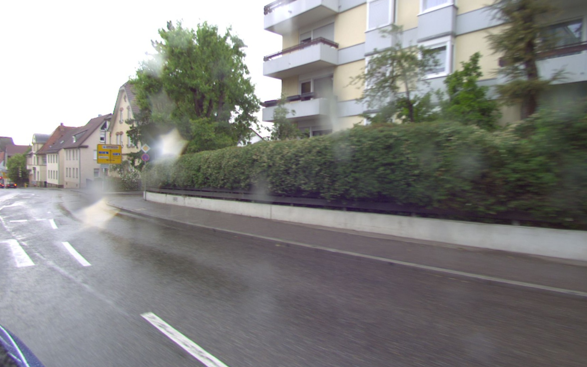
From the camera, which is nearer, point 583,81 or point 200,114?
point 583,81

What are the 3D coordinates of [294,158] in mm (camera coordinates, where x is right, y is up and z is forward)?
(37, 681, 10007)

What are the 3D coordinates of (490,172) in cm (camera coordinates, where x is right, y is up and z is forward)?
(366, 20, 651)

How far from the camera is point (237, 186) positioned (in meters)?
13.1

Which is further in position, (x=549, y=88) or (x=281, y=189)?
(x=281, y=189)

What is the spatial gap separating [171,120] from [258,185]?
11467mm

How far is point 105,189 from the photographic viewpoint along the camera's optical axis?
39468mm

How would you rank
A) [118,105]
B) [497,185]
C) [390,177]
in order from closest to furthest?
[497,185], [390,177], [118,105]

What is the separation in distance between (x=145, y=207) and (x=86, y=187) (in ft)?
135

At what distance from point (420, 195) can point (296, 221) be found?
164 inches

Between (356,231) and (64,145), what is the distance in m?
77.9

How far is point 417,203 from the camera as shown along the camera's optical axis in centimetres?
746

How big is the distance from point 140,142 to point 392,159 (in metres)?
33.9

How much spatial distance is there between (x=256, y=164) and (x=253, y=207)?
4.84 feet

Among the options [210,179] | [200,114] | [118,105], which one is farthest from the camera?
[118,105]

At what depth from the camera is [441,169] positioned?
22.3 feet

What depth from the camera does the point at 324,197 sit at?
9.56 m

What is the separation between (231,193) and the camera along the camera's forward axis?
13151 millimetres

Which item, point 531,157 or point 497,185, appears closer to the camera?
point 531,157

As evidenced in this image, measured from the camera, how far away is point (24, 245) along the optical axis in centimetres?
853

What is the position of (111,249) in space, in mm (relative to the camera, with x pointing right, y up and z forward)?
(-19941, -6987, 38851)

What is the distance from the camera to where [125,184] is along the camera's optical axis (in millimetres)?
44342

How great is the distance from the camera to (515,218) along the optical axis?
6350mm
